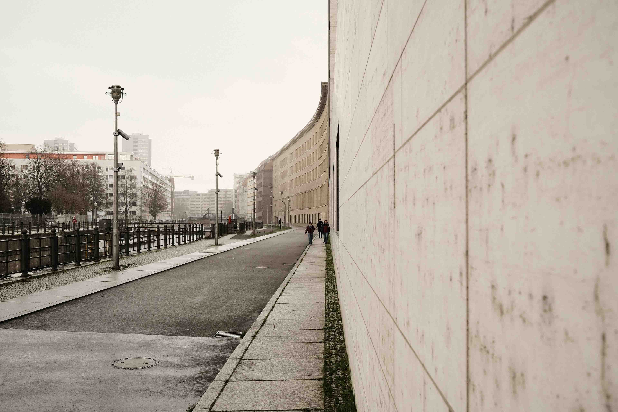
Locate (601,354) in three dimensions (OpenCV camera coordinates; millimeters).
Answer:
(346, 176, 583)

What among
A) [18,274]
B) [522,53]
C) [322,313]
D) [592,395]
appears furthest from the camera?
[18,274]

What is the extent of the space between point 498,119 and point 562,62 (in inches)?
8.6

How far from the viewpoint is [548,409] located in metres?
0.69

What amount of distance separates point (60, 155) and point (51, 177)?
1000cm

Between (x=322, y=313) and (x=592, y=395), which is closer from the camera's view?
(x=592, y=395)

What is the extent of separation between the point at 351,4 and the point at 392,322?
3.36 m

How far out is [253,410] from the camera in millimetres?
4531

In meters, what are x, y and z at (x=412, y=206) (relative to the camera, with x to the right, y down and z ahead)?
(0.34, 0.00, 1.64)

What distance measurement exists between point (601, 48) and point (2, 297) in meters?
13.5

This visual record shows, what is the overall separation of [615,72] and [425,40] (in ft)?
2.95

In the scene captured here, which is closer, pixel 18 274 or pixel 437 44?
pixel 437 44

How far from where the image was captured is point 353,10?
4.19 meters

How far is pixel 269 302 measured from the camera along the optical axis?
1086cm

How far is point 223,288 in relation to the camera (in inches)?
534

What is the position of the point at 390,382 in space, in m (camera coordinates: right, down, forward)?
(0.35, 0.75, 2.10)

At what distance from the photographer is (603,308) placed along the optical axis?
1.91 ft

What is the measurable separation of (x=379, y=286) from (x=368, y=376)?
35.2 inches

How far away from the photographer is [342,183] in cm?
741

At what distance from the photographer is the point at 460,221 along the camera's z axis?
1104 mm

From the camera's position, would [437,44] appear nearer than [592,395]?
No

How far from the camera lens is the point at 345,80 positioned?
609 cm

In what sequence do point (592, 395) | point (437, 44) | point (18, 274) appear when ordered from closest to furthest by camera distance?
point (592, 395), point (437, 44), point (18, 274)
